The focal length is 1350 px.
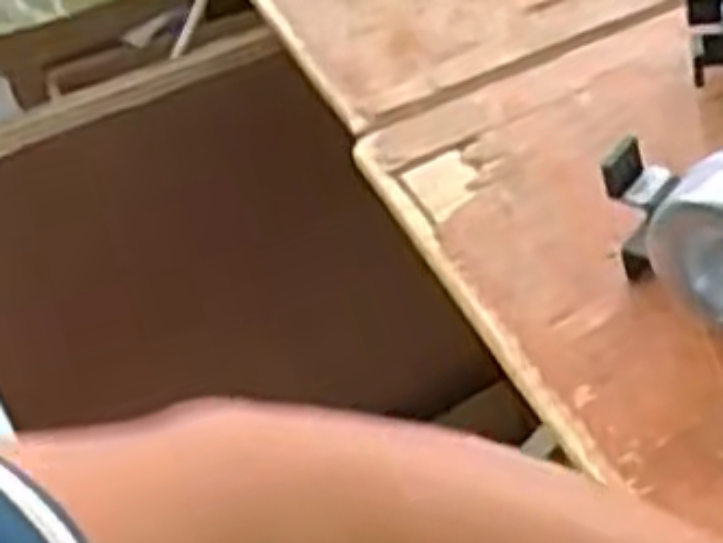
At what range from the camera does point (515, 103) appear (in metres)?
0.648

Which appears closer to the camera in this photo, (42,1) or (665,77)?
(665,77)

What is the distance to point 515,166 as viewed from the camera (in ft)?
2.008

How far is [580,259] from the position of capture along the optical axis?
55.8 centimetres

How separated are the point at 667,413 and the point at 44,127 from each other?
47.7cm

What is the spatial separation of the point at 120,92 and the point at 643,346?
16.53 inches

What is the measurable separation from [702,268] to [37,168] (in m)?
0.472

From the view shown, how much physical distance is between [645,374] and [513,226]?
3.94 inches

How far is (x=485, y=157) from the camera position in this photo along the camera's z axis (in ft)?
2.047

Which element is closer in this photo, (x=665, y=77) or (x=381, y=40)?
(x=665, y=77)

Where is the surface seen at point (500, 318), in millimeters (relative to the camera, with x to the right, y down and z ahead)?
(56, 19, 545)

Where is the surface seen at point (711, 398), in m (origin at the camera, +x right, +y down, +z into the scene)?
(0.130, 0.048, 0.499)

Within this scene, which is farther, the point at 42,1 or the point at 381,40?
the point at 42,1

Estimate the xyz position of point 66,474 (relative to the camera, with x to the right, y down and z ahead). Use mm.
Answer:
(-59, 40, 285)

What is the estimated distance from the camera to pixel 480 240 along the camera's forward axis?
0.581 meters

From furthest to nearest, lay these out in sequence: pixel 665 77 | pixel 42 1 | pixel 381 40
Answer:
1. pixel 42 1
2. pixel 381 40
3. pixel 665 77

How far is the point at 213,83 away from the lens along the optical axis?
82.5 centimetres

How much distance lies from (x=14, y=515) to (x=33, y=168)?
23.96 inches

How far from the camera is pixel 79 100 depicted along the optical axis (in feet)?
2.745

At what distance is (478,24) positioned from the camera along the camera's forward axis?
0.701 metres

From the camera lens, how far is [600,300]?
0.541m

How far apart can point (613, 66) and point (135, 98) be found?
1.029 ft

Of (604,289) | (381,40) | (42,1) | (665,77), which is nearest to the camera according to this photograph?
(604,289)
